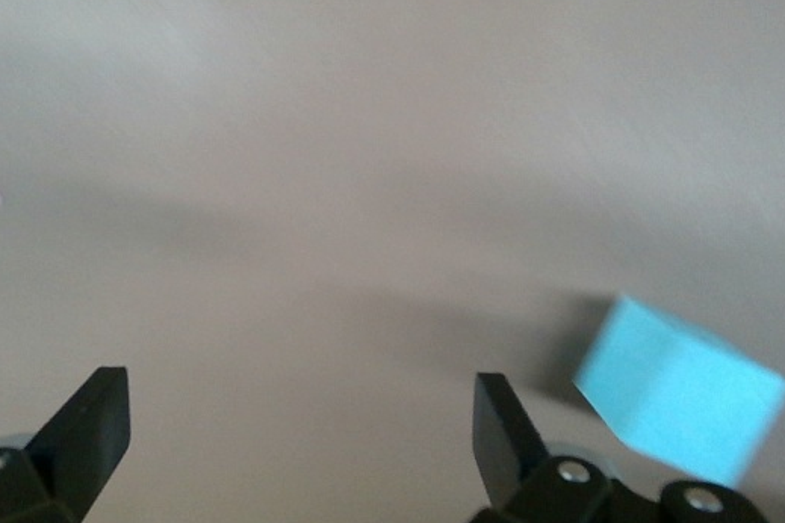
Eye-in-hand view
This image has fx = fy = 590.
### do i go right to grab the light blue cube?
Yes.

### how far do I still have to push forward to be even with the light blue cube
Around 11.0 cm.

